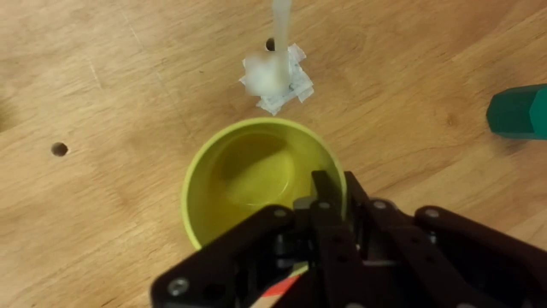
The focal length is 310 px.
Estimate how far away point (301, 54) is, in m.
0.225
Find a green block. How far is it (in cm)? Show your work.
Position in the image: (517, 109)
Edges: (516, 87), (516, 138)
Size in the image = 138 - 87 = 51 px
Physical size: about 3.8 cm
Distance from the camera = focal length * physical size / size in the image = 310 * 3.8 / 51 = 23.1 cm
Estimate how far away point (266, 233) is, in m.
0.108
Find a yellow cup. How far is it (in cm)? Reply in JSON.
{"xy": [253, 165], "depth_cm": 21.6}
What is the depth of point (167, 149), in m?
0.219
